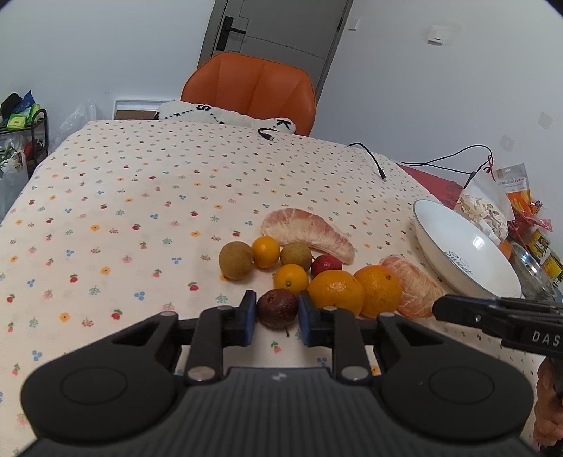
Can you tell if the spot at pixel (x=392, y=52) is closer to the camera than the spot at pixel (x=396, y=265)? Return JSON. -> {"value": false}
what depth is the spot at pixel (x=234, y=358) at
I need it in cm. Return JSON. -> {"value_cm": 13.6}
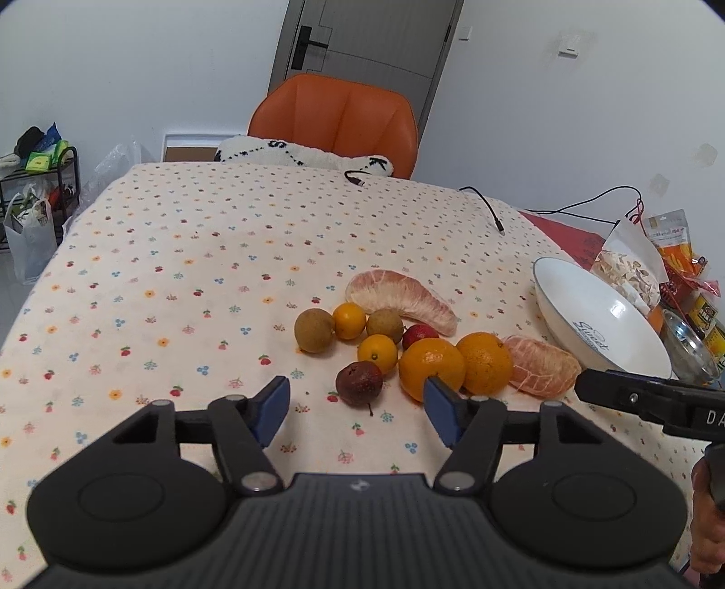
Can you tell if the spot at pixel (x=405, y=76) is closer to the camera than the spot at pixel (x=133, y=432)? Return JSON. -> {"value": false}
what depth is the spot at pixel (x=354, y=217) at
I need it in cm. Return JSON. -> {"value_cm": 38.5}
